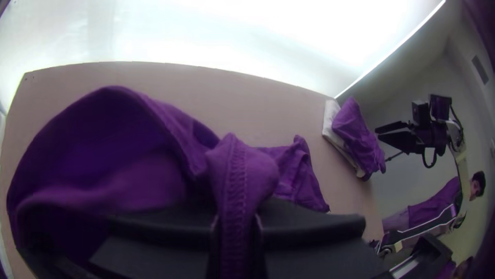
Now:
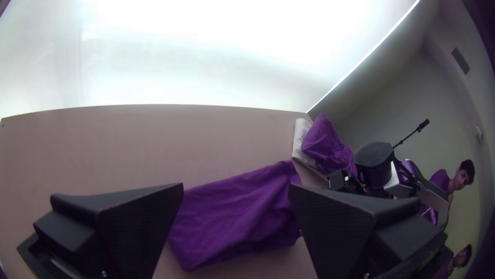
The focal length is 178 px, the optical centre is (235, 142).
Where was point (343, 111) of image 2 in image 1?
[366, 105]
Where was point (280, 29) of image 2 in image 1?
[316, 11]
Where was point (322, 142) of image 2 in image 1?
[351, 124]
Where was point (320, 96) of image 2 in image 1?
[347, 85]
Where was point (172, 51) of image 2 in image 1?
[214, 19]
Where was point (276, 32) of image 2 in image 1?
[312, 14]
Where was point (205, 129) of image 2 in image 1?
[244, 95]
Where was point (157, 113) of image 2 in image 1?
[197, 73]
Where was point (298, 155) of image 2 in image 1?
[328, 133]
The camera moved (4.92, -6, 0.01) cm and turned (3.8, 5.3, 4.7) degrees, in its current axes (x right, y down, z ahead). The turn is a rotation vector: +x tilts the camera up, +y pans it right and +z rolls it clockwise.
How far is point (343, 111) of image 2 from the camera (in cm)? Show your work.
Same point in image 1: (366, 105)
Lens distortion: too large to triangulate
Depth by eye ≈ 157.2 cm
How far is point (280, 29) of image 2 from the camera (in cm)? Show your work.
Same point in image 1: (316, 11)
Lens distortion: too large to triangulate
Depth by eye ≈ 49.3 cm
